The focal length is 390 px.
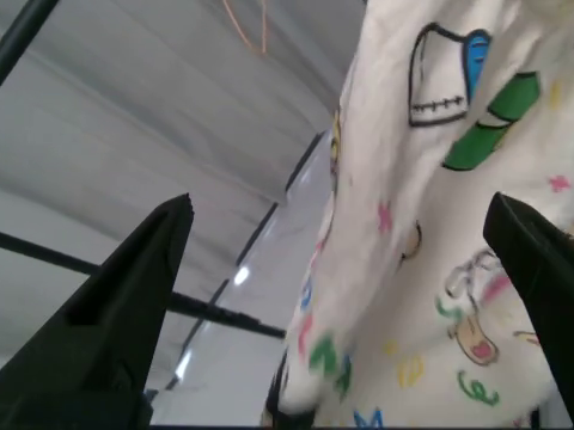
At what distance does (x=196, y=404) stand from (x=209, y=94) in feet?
4.032

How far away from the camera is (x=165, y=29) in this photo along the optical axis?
127.8 cm

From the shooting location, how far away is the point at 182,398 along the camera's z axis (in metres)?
1.657

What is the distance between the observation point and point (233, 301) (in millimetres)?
1703

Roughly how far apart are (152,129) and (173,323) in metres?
0.834

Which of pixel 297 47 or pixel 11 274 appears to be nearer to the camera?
pixel 11 274

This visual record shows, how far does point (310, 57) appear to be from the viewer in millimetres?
1529

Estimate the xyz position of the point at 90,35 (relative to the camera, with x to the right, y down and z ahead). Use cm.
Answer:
(-56.8, -52.2, 115.2)

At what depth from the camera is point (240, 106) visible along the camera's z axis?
1.553 m

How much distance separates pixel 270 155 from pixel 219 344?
83.4cm

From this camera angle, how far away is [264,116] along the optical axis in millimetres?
1619

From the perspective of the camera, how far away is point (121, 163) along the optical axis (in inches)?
53.46

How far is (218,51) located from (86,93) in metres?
0.465

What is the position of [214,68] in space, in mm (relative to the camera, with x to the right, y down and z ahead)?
(-262, -536, 1439)

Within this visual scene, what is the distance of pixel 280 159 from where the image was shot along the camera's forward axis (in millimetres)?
1720

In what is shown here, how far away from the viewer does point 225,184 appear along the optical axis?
1.616 meters

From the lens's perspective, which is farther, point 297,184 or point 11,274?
point 297,184

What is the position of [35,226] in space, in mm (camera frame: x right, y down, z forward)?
(-792, 36, 1261)

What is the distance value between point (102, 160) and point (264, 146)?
2.076 ft

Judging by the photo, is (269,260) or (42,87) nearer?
(42,87)

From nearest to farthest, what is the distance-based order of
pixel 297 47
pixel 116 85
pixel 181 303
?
pixel 181 303 → pixel 116 85 → pixel 297 47

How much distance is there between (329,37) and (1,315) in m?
1.539

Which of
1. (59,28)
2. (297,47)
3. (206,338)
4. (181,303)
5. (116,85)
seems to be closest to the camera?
(181,303)
